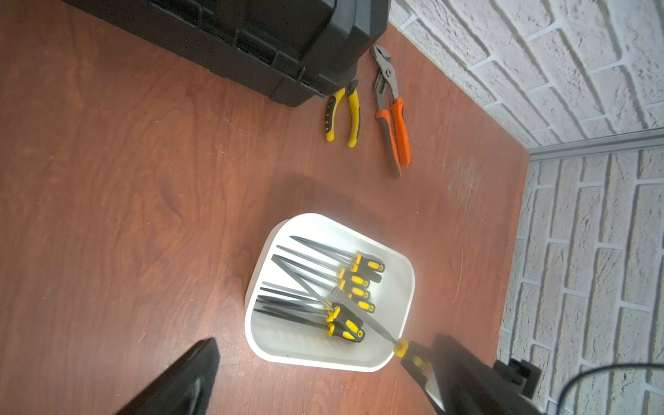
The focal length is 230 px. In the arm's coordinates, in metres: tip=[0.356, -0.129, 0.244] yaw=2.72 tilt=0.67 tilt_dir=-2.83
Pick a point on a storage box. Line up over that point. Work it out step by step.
Storage box: pixel (284, 342)
Where the gripper would land: (233, 250)
Error right in the image ≈ 0.055 m
Error up in the image ≈ -0.110 m
Image right, in the arm's axes = (cos(yaw), sin(yaw)) = (cos(2.72), sin(2.72)) = (-0.912, 0.409)
Image up, in the arm's axes = (-sin(yaw), cos(yaw)) = (-0.409, -0.912)
Move = error right × image right + error up × image up = 0.055 × (-0.912, 0.409) + (-0.110) × (-0.409, -0.912) = (-0.005, 0.123) m
New position = tip + move = (0.356, -0.129) + (-0.005, 0.123) = (0.351, -0.006) m
Distance to move = √((-0.005)² + 0.123²) = 0.123 m
Lined up already (within 0.02 m)? 0.123 ≥ 0.02, so no
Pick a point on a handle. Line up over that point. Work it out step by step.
Handle: pixel (397, 107)
Where the gripper would land: (233, 250)
Error right in the image ≈ 0.267 m
Error up in the image ≈ 0.211 m
Image right, in the arm's axes = (cos(yaw), sin(yaw)) = (cos(2.72), sin(2.72)) = (-0.912, 0.409)
Image up, in the arm's axes = (-sin(yaw), cos(yaw)) = (-0.409, -0.912)
Move = error right × image right + error up × image up = 0.267 × (-0.912, 0.409) + 0.211 × (-0.409, -0.912) = (-0.330, -0.083) m
New position = tip + move = (0.356, -0.129) + (-0.330, -0.083) = (0.026, -0.212) m
Distance to move = √((-0.330)² + (-0.083)²) = 0.340 m
Lined up already (within 0.02 m)? 0.340 ≥ 0.02, so no
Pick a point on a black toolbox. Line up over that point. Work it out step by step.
Black toolbox: pixel (289, 48)
Where the gripper would land: (233, 250)
Error right in the image ≈ 0.030 m
Error up in the image ≈ 0.180 m
Image right, in the arm's axes = (cos(yaw), sin(yaw)) = (cos(2.72), sin(2.72)) = (-0.912, 0.409)
Image up, in the arm's axes = (-sin(yaw), cos(yaw)) = (-0.409, -0.912)
Move = error right × image right + error up × image up = 0.030 × (-0.912, 0.409) + 0.180 × (-0.409, -0.912) = (-0.101, -0.152) m
New position = tip + move = (0.356, -0.129) + (-0.101, -0.152) = (0.255, -0.281) m
Distance to move = √((-0.101)² + (-0.152)²) = 0.182 m
Lined up already (within 0.02 m)? 0.182 ≥ 0.02, so no
